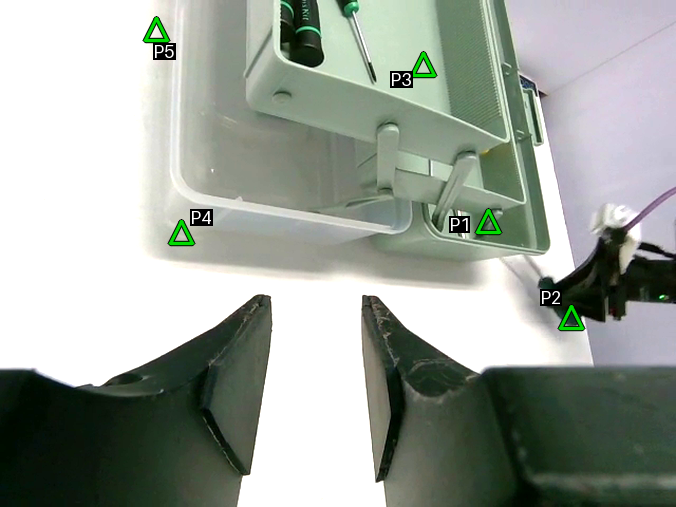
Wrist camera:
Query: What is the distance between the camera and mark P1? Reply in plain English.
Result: Somewhere near 416 millimeters.
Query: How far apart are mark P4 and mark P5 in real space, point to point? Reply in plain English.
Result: approx 212 millimeters
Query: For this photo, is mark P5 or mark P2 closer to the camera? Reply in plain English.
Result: Mark P5 sits closer.
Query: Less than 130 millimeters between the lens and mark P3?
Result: No
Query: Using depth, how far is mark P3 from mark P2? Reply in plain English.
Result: I'd say 523 millimeters.
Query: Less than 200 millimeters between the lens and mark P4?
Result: No
